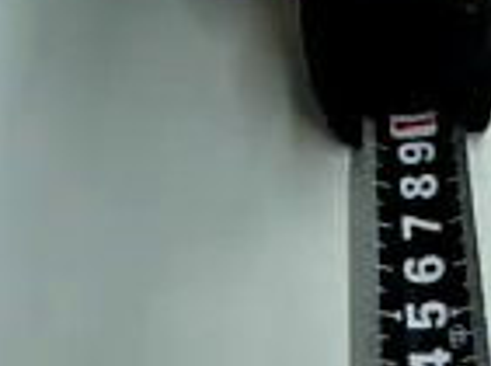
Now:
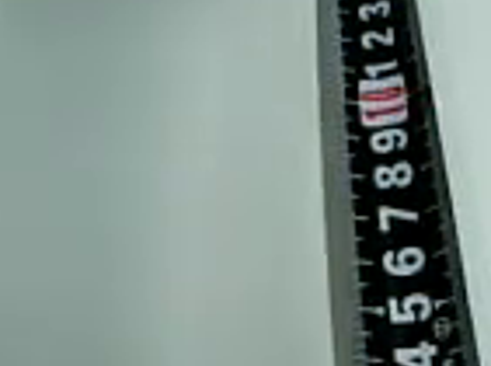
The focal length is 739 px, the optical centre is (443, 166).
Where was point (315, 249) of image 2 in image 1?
out of view
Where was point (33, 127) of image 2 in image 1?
out of view
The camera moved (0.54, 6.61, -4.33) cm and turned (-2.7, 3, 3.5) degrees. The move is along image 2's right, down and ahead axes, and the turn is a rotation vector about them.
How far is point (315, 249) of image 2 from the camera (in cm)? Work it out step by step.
Same point in image 1: out of view, so can't triangulate
Depth by eye ≈ 15.5 cm
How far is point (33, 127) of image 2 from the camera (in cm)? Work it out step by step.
Same point in image 1: out of view, so can't triangulate
Depth by eye ≈ 17.4 cm
